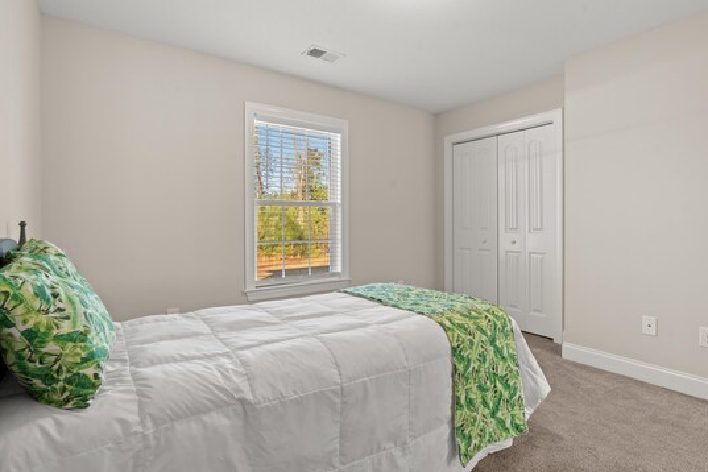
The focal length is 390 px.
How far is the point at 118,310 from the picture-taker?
3.00 m

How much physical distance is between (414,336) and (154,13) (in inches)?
106

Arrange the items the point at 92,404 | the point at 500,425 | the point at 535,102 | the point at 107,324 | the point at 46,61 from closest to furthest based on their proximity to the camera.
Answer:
the point at 92,404 < the point at 107,324 < the point at 500,425 < the point at 46,61 < the point at 535,102

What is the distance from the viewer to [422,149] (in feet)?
15.9

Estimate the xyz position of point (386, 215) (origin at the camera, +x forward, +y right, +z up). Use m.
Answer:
(4.49, 0.39, 0.24)

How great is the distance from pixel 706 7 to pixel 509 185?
2.06 metres

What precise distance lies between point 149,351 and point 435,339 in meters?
1.10

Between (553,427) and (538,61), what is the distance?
2862 mm

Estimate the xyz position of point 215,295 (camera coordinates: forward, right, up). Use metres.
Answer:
(3.39, -1.16, -0.50)

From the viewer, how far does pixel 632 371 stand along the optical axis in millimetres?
2887

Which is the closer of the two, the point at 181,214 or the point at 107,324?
the point at 107,324

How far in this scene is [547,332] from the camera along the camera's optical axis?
385cm

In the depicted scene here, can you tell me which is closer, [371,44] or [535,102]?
[371,44]

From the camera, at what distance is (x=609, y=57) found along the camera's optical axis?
9.67 feet

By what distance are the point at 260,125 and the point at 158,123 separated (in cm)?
86

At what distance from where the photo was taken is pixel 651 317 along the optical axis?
9.15 ft

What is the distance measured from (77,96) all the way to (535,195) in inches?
156

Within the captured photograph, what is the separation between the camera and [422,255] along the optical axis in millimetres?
4876

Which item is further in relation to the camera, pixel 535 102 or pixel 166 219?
pixel 535 102

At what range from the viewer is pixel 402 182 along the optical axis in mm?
4647

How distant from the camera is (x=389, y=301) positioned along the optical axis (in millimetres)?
2134

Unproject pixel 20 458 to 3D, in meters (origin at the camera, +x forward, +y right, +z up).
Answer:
(0.92, -0.73, -0.49)

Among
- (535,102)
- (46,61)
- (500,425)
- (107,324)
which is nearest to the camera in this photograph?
(107,324)
